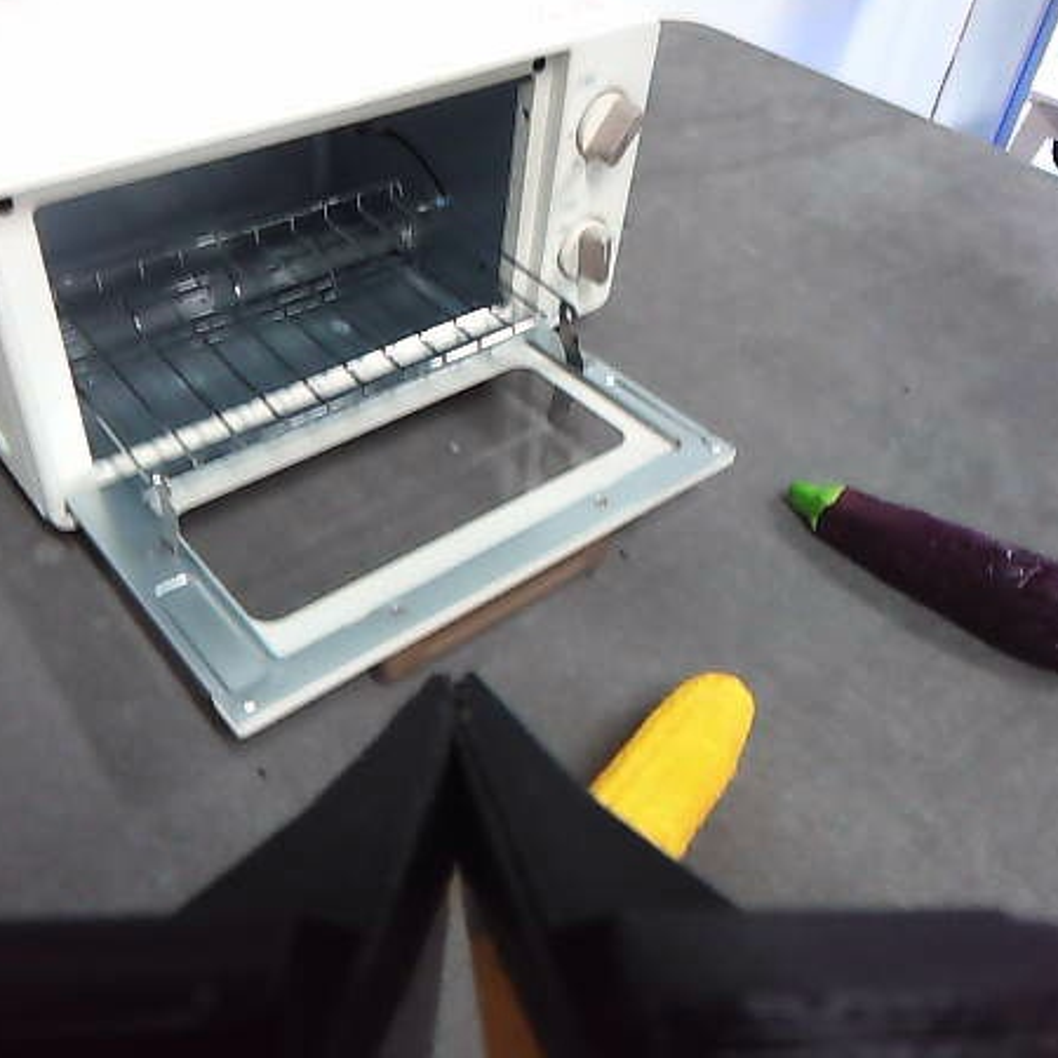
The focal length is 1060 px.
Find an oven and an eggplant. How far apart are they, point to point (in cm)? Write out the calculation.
Oven: pixel (222, 50), depth ≈ 47.9 cm
Eggplant: pixel (972, 579), depth ≈ 51.1 cm
Offset in the image plane ≈ 42.4 cm
Depth offset = 51.1 − 47.9 = 3.2 cm
Total distance = √(offset in the image plane² + depth offset²) = √(42.4² + 3.2²) = 42.5 cm
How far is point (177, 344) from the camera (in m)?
0.623
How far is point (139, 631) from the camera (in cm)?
50.0
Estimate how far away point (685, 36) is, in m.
1.093
